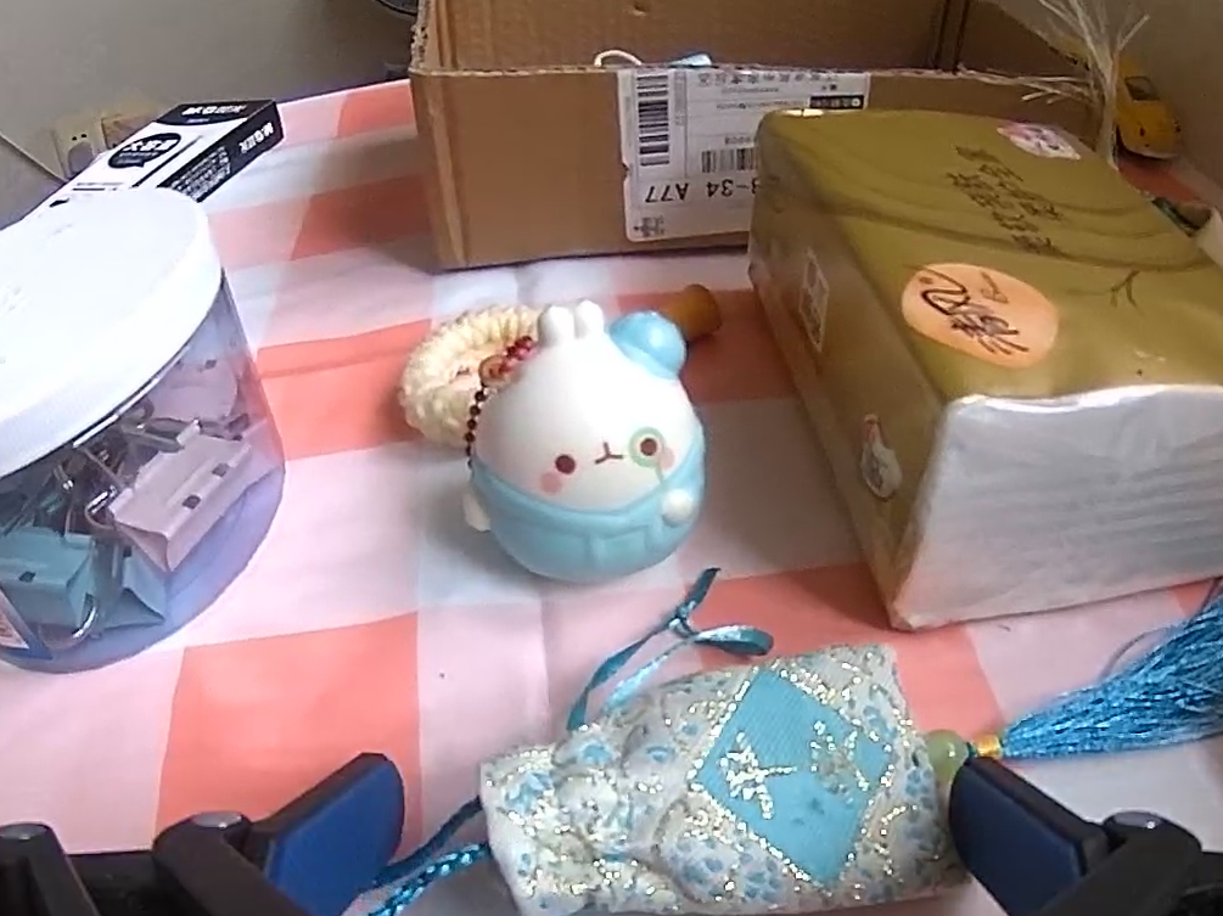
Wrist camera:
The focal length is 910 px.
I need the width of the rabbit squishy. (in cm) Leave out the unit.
4.4
